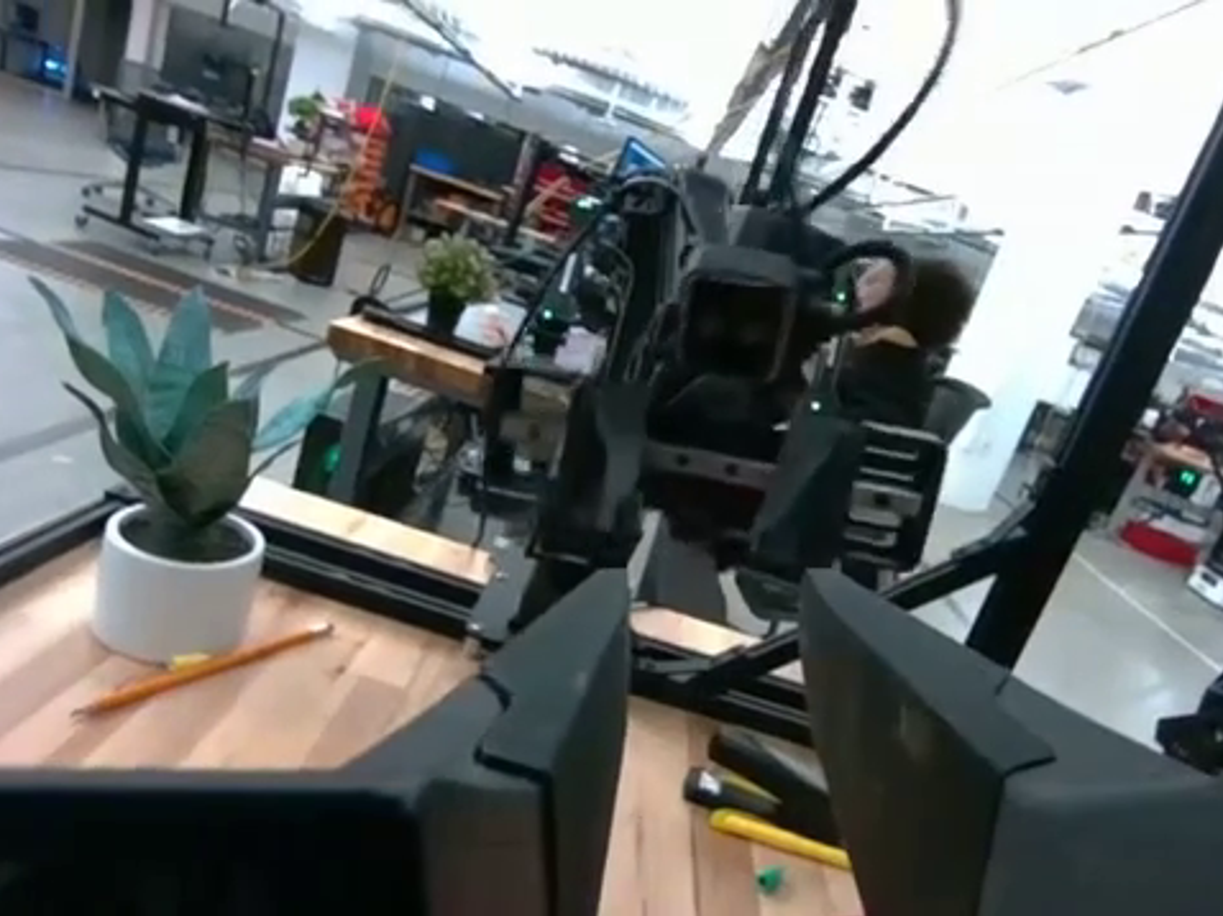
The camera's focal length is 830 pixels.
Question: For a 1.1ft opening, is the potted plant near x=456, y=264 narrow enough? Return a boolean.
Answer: true

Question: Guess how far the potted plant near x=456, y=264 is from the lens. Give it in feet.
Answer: 6.4

